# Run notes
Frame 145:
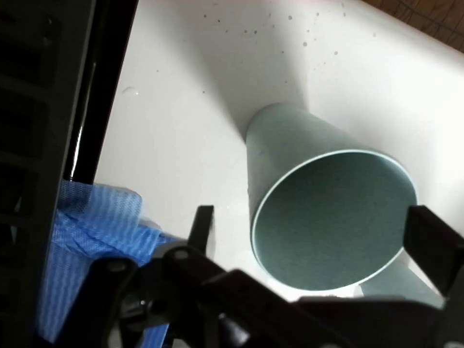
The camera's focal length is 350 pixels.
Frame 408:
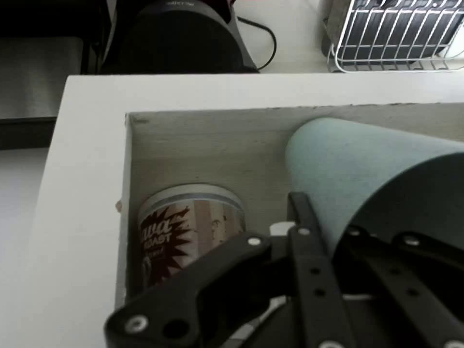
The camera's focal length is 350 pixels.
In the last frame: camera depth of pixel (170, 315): 0.09 meters.
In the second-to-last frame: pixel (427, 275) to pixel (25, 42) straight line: 0.25 meters.
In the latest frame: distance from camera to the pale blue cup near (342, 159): 0.16 meters.
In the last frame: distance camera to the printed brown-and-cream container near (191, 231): 0.25 meters.
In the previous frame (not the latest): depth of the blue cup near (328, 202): 0.23 meters.
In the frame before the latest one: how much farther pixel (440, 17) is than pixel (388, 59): 0.87 meters.
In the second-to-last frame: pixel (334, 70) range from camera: 0.27 meters.
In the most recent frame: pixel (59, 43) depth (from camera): 0.58 meters.
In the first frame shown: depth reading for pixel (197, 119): 0.27 meters.
